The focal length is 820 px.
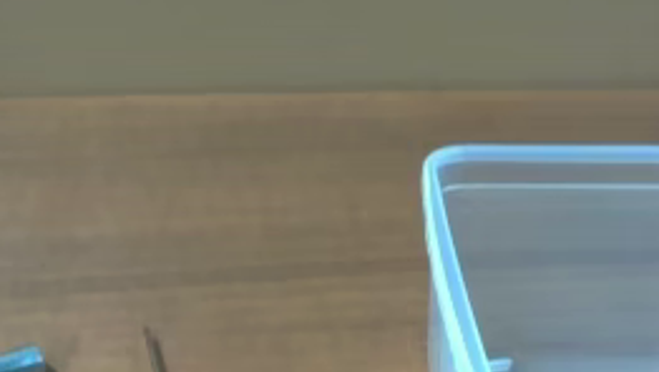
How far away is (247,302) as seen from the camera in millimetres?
400

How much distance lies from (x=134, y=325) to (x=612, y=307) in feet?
0.71

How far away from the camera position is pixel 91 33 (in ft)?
1.96

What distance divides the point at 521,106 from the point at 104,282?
341 millimetres

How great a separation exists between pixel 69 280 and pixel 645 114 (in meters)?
0.42

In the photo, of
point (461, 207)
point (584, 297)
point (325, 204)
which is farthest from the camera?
point (325, 204)

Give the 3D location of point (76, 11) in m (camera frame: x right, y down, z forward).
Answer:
(-0.183, -0.125, 0.588)

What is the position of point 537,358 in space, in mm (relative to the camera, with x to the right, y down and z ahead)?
(92, 77, 365)

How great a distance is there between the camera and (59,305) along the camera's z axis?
394mm

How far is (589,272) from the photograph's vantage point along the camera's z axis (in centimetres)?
34.4

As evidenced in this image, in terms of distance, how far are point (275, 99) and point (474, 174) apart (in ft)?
1.05

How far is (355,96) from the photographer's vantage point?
0.62 meters

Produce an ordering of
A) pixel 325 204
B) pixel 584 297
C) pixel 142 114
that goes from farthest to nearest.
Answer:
1. pixel 142 114
2. pixel 325 204
3. pixel 584 297

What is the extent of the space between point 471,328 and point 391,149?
32.2cm

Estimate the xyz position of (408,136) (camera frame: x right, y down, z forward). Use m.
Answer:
(0.053, -0.033, 0.565)

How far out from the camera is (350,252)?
440 mm

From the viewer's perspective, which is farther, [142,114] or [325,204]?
[142,114]

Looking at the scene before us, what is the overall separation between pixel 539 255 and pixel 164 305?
0.18 m

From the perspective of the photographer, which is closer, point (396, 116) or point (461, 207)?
point (461, 207)

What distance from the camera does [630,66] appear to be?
0.65 m

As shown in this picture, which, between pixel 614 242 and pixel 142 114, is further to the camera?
pixel 142 114

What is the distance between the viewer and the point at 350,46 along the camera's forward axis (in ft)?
2.03

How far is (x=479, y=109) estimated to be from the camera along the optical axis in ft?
1.98
